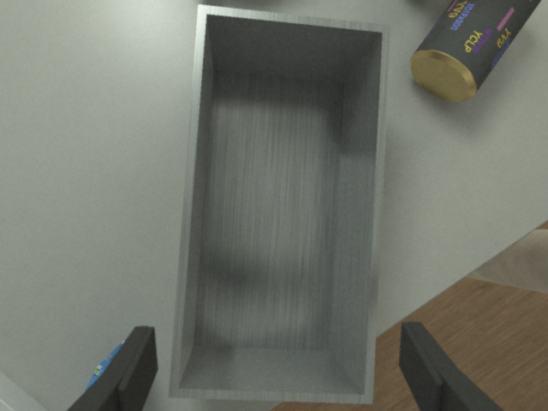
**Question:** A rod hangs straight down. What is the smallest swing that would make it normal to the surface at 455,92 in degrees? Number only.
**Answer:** 90

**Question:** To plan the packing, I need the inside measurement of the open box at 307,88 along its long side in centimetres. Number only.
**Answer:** 25.1

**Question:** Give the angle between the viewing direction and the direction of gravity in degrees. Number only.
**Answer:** 6

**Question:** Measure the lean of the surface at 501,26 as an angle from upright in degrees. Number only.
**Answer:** 71

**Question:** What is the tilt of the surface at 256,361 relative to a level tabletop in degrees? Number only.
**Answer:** 90

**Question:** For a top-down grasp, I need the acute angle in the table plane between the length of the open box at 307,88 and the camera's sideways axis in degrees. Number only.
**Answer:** 86

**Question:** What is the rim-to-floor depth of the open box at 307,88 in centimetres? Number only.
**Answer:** 10.8

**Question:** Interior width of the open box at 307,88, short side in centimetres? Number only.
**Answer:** 12.4

